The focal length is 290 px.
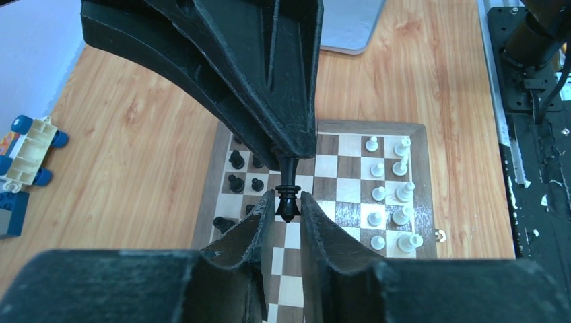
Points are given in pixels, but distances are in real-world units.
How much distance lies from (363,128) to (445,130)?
0.393 ft

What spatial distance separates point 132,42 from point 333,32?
15.90 inches

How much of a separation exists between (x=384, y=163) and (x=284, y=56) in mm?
268

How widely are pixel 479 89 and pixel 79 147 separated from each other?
2.049ft

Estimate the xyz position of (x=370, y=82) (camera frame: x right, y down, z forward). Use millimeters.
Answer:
(125, -128, 452)

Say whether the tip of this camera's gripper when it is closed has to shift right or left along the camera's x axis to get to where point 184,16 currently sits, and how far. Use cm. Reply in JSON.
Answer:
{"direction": "left", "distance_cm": 4.1}

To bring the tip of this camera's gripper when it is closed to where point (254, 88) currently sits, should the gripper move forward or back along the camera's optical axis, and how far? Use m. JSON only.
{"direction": "back", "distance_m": 0.024}

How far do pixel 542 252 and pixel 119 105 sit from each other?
632mm

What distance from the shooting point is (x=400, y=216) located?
1.113 feet

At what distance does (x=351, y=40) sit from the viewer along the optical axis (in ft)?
1.546

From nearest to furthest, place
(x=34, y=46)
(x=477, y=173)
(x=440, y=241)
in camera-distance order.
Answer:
1. (x=440, y=241)
2. (x=477, y=173)
3. (x=34, y=46)

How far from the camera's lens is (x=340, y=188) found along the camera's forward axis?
36.4 centimetres

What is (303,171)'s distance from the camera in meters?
0.378

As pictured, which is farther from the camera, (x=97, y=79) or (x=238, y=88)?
(x=97, y=79)

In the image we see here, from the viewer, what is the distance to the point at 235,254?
0.244 feet

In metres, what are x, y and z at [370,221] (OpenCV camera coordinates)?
(0.094, 0.067, 0.343)

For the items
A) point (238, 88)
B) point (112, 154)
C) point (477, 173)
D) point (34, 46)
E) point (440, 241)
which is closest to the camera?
point (238, 88)

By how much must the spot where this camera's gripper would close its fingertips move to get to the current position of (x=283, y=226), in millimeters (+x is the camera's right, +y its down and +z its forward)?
(-7, 57, 203)

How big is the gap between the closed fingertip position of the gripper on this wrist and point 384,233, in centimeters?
22.7

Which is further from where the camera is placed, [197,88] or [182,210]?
[182,210]

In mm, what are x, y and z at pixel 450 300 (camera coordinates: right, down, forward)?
(17, 15, 31)

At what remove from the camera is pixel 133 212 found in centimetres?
40.7

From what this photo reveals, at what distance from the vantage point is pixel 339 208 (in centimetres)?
35.4

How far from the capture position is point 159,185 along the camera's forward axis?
419mm

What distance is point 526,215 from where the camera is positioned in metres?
0.353

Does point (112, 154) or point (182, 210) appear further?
point (112, 154)

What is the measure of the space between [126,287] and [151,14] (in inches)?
5.87
